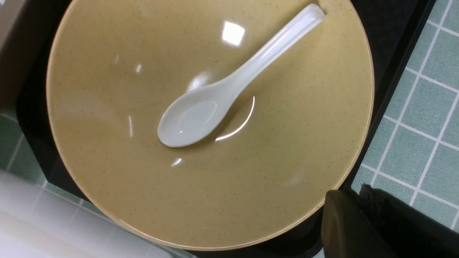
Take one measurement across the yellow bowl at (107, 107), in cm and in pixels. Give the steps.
Real size ≈ 21.5 cm
Edges: (50, 125), (366, 125)
Size in pixels = 366 - 50 = 316 px
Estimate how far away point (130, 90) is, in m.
0.276
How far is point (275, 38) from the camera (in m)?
0.242
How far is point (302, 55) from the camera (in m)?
0.252
